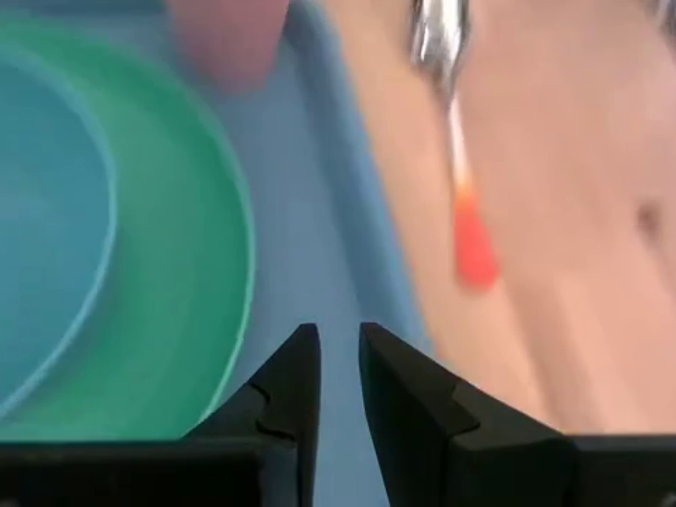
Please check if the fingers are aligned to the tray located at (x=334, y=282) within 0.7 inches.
no
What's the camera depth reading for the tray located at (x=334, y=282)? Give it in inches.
I'd estimate 9 inches.
